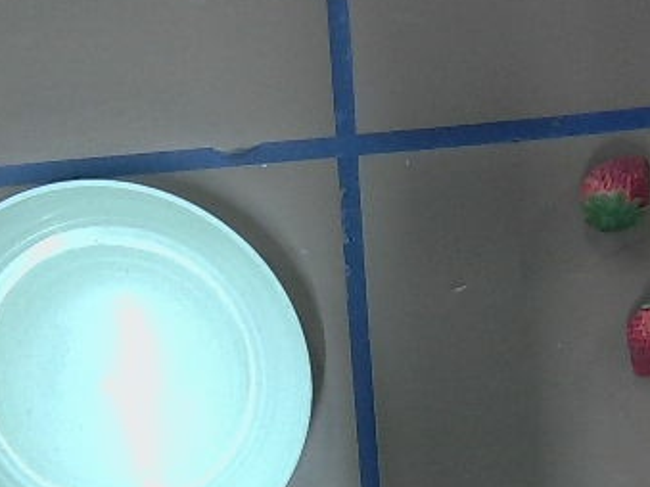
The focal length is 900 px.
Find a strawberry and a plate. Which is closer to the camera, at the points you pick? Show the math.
Strawberry: pixel (618, 183), depth ~ 40.2 cm
Plate: pixel (108, 359), depth ~ 44.6 cm
Compare the depths: 40.2 < 44.6
Closer to the camera: strawberry
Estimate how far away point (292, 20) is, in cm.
41.4
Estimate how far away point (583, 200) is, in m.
0.415
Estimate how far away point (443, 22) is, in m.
0.414
